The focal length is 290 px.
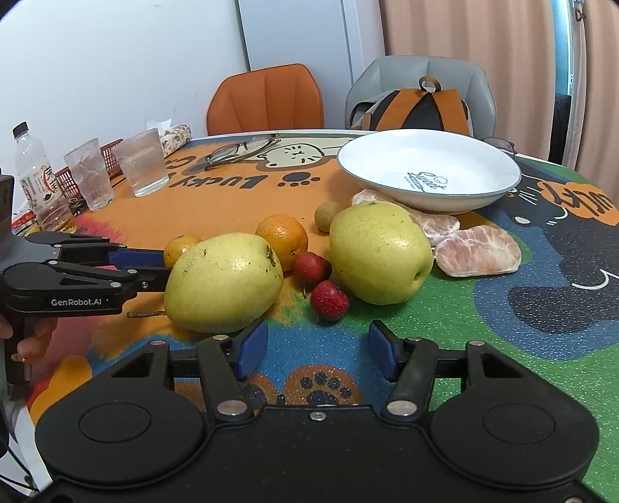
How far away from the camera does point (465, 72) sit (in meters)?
0.630

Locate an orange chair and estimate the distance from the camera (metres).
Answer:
[267, 101], 1.052 metres

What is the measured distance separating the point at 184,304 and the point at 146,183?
36.6 centimetres

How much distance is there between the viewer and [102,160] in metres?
0.401

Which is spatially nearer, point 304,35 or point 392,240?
point 392,240

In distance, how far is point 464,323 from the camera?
0.163m

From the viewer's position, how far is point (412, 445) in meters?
0.043

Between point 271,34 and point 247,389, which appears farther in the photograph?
point 271,34

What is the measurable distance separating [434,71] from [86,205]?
99.4cm

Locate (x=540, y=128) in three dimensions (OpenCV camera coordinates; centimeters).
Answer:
(112.8, -64.3, 102.4)

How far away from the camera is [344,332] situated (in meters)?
0.174

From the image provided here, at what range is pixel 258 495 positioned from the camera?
3.2 cm

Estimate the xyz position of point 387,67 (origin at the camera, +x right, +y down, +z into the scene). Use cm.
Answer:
(22.8, -60.5, 76.4)

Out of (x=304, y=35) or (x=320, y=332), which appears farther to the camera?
(x=304, y=35)

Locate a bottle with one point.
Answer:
(37, 174)

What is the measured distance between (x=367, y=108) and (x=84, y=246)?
81.4cm

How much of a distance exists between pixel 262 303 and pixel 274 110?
1.097m

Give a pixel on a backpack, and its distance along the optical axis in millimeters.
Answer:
(422,108), 665 millimeters

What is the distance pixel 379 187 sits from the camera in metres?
0.235

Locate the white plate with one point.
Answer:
(387, 163)

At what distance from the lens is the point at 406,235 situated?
0.155m
